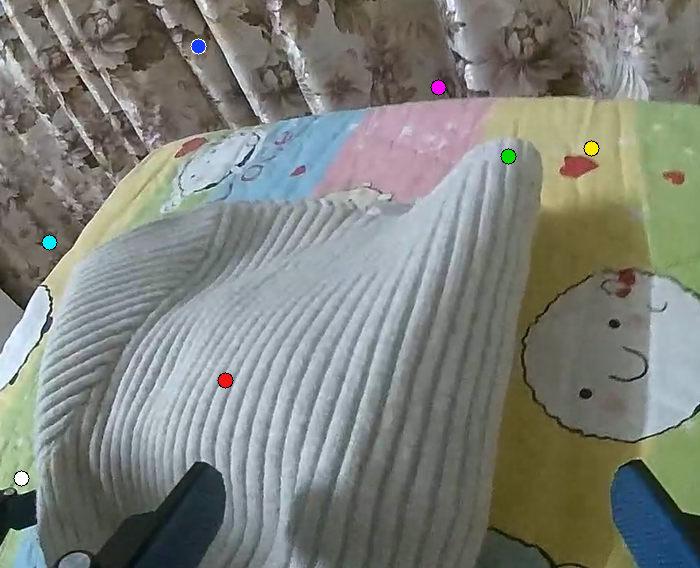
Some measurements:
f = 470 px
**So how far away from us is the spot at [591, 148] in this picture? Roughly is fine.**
about 28 cm

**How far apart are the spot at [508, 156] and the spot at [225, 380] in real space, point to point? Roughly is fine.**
about 16 cm

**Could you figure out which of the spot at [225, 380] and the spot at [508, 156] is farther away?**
the spot at [508, 156]

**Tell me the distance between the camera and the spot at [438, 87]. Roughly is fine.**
about 66 cm

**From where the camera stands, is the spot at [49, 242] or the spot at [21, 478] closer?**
the spot at [21, 478]

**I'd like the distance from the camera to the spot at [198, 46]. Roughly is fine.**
about 67 cm

